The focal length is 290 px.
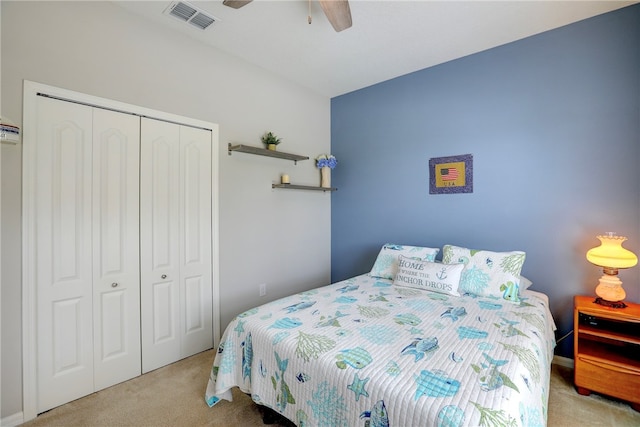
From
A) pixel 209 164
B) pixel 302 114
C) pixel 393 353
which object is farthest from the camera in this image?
pixel 302 114

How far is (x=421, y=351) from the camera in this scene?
4.65 ft

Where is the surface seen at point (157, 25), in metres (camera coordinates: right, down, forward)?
(-1.30, -1.51, 2.34)

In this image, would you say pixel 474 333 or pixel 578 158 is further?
pixel 578 158

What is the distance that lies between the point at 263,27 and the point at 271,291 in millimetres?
2527

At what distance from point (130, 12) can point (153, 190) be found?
1336 mm

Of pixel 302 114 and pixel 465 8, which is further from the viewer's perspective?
pixel 302 114

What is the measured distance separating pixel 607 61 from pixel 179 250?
372 centimetres

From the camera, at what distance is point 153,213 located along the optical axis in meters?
2.33

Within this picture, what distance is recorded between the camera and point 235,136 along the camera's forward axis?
2877 millimetres

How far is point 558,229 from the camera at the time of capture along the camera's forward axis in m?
2.44

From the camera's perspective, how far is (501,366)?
50.1 inches

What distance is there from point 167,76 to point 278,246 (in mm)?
1919

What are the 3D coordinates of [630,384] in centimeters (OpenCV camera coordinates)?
(197, 108, 186)

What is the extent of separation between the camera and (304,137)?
360cm

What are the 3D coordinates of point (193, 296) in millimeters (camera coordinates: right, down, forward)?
(-1116, 732, 2582)

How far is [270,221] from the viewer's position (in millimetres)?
3219

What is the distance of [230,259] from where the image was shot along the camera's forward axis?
286 centimetres

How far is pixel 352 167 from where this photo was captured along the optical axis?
3.76 metres

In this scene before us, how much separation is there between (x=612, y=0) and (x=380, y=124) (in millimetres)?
2021

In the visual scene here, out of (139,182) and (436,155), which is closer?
(139,182)

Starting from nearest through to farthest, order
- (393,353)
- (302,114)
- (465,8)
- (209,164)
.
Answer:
(393,353) < (465,8) < (209,164) < (302,114)

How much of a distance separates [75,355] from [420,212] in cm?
316
